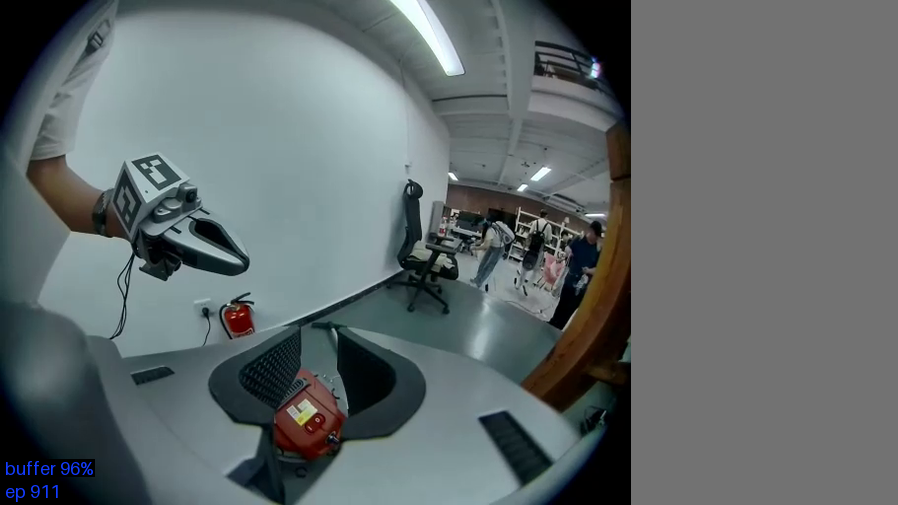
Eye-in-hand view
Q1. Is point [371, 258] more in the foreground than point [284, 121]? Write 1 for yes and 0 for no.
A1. 0

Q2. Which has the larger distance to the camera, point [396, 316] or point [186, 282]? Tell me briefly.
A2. Farther: point [396, 316]

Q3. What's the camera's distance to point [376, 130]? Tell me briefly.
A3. It's about 87.9 centimetres away.

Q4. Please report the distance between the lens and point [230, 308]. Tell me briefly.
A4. Depth: 64.4 centimetres.

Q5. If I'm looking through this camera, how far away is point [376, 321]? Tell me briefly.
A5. I'd say 113.5 centimetres.

